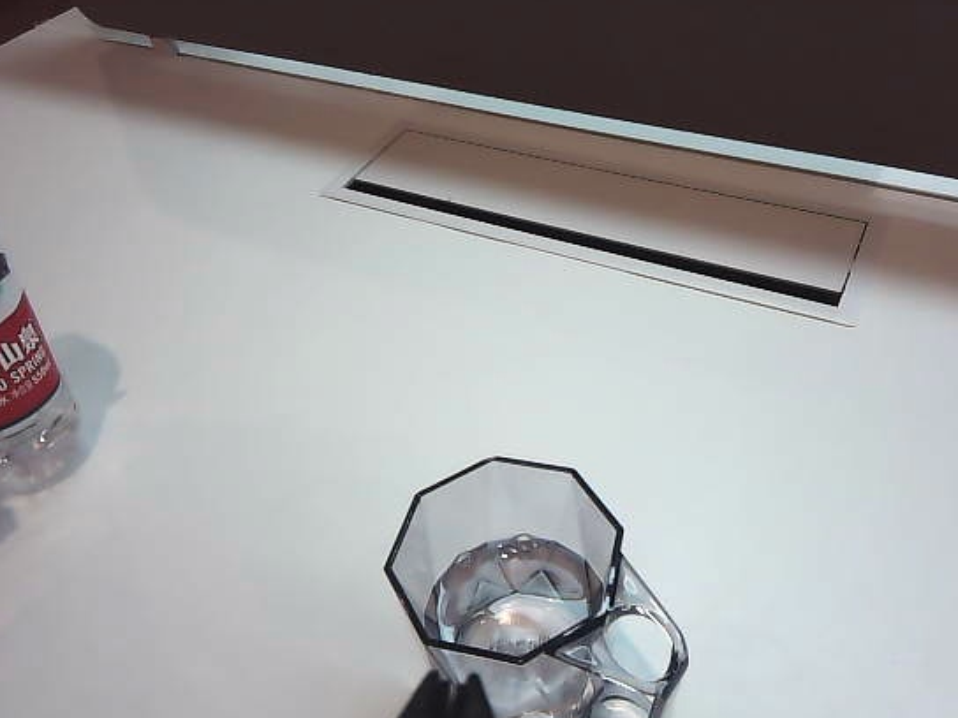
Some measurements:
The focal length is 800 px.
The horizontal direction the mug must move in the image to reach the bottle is left.
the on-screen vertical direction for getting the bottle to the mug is down
